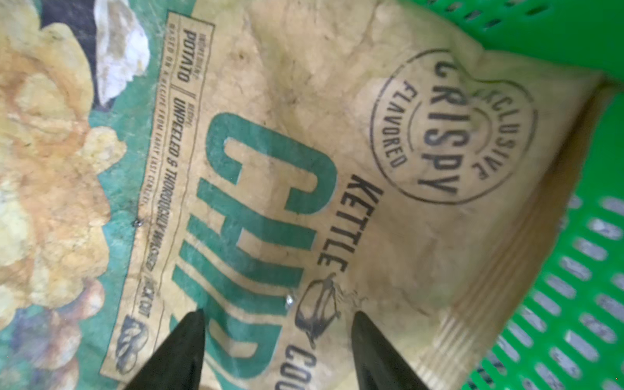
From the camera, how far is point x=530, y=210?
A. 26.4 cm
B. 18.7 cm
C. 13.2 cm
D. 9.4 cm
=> D
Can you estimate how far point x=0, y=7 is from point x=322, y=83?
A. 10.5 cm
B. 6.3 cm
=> A
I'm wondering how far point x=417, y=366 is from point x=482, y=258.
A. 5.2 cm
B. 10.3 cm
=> A
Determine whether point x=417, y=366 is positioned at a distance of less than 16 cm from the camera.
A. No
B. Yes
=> B
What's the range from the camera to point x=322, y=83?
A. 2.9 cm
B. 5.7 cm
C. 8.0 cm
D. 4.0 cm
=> C
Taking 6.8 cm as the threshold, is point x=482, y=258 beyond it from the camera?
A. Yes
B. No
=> A
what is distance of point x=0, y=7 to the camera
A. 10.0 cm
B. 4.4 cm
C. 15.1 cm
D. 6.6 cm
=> D
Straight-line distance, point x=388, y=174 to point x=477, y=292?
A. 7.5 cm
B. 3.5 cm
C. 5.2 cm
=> C
